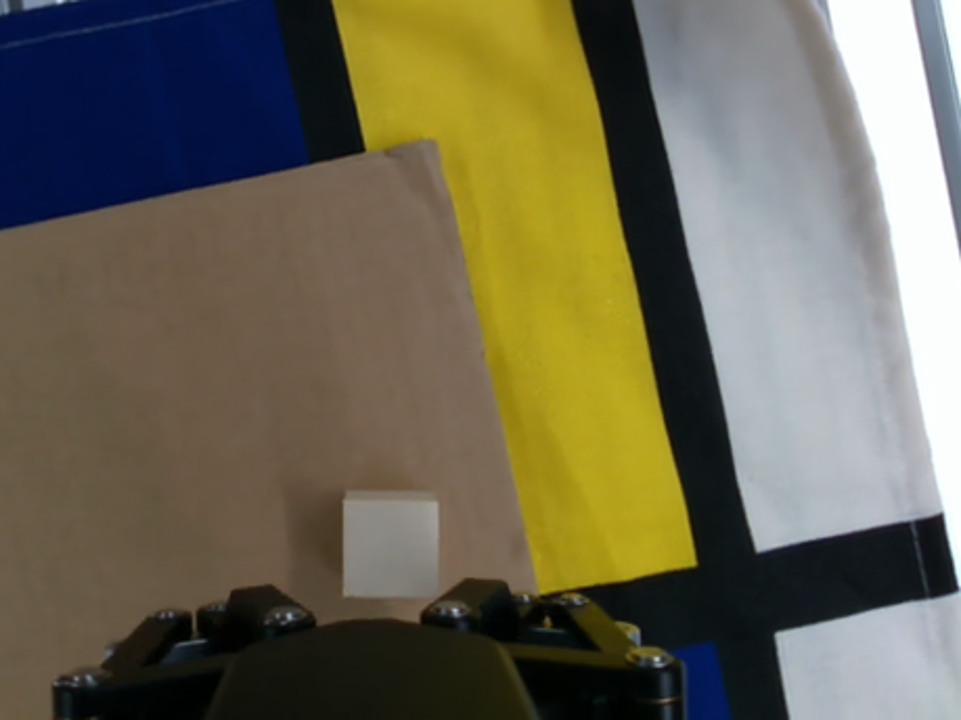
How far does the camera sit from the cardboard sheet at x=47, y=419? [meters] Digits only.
0.327
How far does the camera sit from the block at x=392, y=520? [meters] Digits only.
0.300
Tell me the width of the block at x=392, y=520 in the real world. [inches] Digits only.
1.2
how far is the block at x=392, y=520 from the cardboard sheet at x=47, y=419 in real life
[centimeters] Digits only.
12.6
